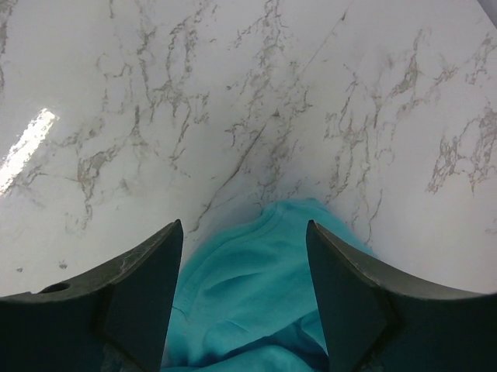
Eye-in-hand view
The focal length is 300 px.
Along the viewing direction, how far away is the teal cloth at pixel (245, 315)? [millimeters]
=> 200
